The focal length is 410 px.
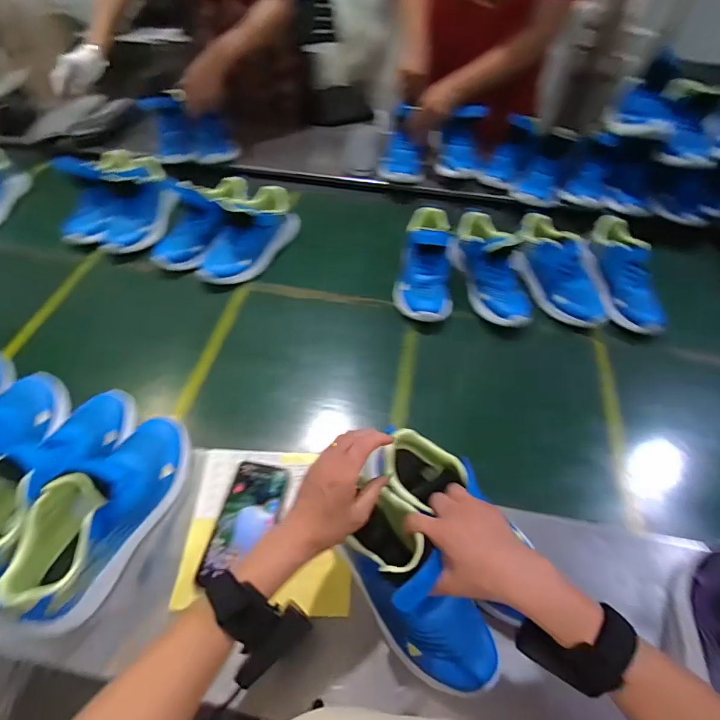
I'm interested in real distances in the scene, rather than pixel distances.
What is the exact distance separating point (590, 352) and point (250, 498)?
0.611 metres

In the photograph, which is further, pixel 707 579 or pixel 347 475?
pixel 707 579

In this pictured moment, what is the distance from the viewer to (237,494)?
0.551 m

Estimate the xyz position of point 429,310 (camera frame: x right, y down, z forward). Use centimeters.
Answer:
(12.8, -9.0, 76.2)

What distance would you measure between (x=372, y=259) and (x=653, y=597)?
0.845 meters

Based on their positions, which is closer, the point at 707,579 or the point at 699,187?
the point at 707,579

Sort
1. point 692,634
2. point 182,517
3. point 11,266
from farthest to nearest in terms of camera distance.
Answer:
point 11,266 → point 182,517 → point 692,634

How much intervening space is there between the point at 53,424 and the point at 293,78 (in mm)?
1074

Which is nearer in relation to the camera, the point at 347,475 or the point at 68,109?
the point at 347,475

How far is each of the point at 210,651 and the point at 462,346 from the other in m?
0.676

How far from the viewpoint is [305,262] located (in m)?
1.052

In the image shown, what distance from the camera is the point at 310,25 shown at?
1555 mm

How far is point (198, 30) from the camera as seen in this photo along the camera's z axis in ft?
3.395

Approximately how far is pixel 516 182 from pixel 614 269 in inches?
13.88

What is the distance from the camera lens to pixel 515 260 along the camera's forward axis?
78.8cm

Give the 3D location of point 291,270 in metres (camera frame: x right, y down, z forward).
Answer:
(-0.174, -0.227, 1.051)

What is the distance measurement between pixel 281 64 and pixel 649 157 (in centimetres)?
92.8

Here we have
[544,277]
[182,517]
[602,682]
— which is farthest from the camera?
[544,277]

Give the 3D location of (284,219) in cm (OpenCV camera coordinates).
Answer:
(-16.2, -30.2, 88.7)

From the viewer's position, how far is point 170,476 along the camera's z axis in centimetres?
54.7

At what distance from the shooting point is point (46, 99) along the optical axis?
109.2 cm

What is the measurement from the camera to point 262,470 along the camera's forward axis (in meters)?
0.578

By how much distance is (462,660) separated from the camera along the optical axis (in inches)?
16.40
